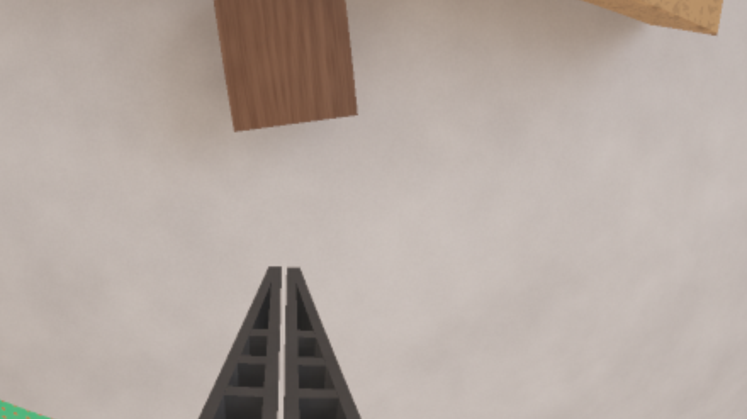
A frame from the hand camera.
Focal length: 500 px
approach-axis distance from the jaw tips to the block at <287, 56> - 3.2cm
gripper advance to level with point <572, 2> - 5.6cm
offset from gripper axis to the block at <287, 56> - right 0.1cm and up 4.6cm
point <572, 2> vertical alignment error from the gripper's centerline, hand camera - up 6.5cm
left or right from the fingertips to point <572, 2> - right
